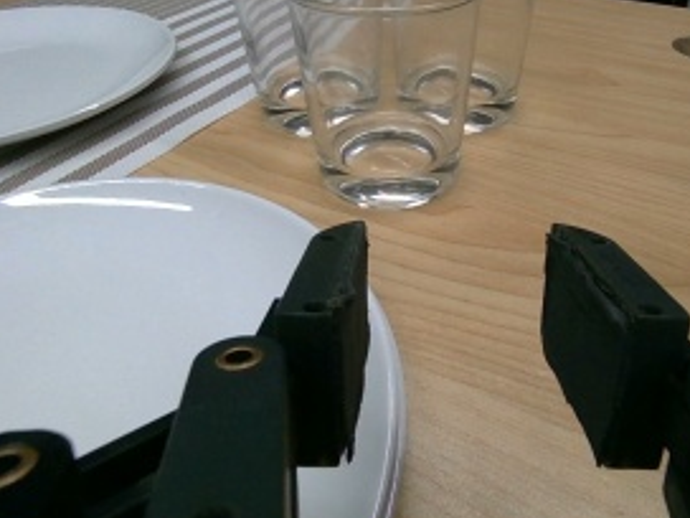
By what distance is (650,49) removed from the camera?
0.35 m

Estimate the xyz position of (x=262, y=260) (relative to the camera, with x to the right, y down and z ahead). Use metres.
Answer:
(-0.027, 0.000, 0.191)

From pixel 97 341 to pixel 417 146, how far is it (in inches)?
5.14

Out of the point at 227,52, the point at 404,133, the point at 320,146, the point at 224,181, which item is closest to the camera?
the point at 404,133

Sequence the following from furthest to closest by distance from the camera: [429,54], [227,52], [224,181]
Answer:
[227,52] → [224,181] → [429,54]

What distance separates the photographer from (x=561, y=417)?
0.501 feet

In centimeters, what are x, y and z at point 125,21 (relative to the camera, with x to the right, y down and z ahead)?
(-14.5, -15.9, 38.4)

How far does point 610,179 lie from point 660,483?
14.6cm

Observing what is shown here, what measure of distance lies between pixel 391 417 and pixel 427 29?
126 millimetres

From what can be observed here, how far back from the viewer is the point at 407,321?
0.19 meters

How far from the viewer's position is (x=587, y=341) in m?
0.08

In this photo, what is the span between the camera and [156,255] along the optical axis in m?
0.20

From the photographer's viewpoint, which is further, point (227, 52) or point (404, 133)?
point (227, 52)

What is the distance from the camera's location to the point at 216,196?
209 mm

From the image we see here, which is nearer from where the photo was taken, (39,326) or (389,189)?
(39,326)

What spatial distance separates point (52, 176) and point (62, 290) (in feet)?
0.31

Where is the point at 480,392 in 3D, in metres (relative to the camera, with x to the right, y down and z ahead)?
(0.041, 0.040, 0.162)

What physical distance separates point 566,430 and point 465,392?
1.21 inches

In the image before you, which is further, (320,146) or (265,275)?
(320,146)

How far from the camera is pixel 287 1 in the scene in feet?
0.64

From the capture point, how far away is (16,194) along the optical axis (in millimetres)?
215

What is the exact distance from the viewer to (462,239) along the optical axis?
0.21 m

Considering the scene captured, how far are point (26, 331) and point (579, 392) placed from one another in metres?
0.18
